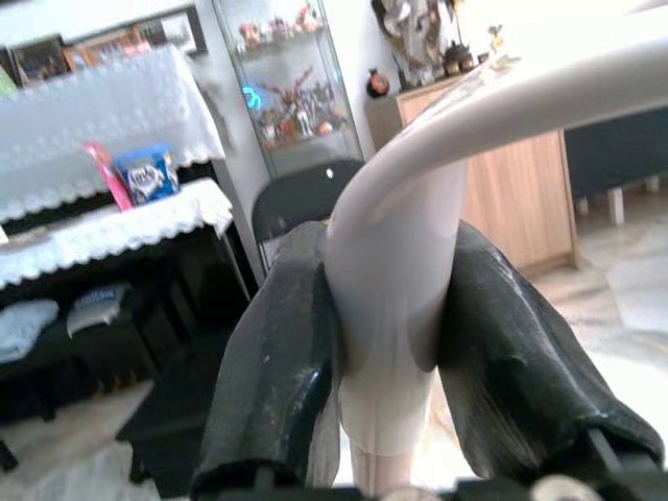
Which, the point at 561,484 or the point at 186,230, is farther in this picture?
the point at 186,230

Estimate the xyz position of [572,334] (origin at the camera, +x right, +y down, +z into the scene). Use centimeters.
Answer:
(3.5, 1.4, 6.2)

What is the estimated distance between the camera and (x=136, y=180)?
4.163ft

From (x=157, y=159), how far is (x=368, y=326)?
1342 mm

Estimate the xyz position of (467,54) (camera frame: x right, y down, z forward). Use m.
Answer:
(0.433, -0.609, 1.362)

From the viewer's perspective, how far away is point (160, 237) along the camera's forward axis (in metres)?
1.277

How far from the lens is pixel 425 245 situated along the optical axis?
0.061 meters

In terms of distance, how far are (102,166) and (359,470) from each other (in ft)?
4.441

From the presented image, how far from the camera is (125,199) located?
4.235 ft

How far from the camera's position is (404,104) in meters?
1.354

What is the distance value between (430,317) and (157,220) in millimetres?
1313

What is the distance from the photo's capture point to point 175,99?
4.525 feet

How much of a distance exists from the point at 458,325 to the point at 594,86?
3.9cm

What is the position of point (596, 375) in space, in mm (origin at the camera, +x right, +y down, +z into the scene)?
(40, 20, 64)

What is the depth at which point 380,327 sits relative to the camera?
0.070 meters

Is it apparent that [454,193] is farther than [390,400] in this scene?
No

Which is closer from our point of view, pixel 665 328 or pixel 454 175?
pixel 454 175

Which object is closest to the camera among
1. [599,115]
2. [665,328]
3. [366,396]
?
[599,115]

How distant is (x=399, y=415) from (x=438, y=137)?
5.9 cm

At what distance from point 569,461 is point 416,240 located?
0.039 meters

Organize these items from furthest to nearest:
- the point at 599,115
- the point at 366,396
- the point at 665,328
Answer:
1. the point at 665,328
2. the point at 366,396
3. the point at 599,115

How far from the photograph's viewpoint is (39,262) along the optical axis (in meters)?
1.269

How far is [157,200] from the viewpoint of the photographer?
4.258 feet
